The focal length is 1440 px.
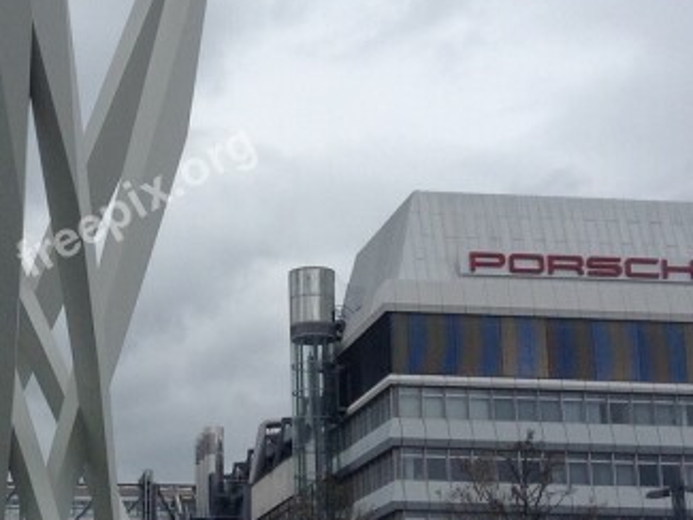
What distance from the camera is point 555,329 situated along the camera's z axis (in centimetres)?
6857

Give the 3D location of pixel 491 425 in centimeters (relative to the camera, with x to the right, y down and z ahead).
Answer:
(656, 756, 6688)

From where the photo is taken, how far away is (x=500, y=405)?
67.2m

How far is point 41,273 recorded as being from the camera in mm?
24892

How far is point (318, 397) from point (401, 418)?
9999mm

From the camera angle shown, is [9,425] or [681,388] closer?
[9,425]

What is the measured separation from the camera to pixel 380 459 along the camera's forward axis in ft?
223

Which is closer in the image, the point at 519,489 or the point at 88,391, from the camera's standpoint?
the point at 88,391

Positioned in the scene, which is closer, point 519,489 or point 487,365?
point 519,489

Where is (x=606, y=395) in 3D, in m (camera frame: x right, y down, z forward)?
(11.90, 6.25, 68.04)

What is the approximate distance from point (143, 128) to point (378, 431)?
4457 cm

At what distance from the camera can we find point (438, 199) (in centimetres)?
7212

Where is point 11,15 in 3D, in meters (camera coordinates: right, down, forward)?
(-4.46, -3.27, 18.86)

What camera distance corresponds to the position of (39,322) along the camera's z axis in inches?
941

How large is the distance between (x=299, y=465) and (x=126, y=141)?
170 feet

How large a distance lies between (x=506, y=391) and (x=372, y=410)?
6685 mm

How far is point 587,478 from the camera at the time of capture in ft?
217

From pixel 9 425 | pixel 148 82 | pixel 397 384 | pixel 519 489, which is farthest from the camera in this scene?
pixel 397 384

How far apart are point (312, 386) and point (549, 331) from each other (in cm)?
1353

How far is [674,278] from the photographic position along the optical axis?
71.1 metres

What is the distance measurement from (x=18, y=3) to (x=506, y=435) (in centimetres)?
5054

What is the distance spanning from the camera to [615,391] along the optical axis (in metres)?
68.0

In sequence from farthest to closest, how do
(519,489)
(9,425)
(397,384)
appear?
(397,384), (519,489), (9,425)
